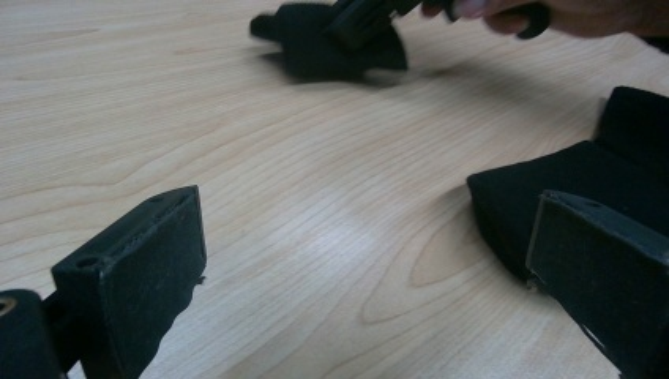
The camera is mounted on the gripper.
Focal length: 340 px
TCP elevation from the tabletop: 1.7 in.
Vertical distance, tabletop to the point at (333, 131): 0.0 in.
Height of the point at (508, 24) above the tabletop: 2.0 in.
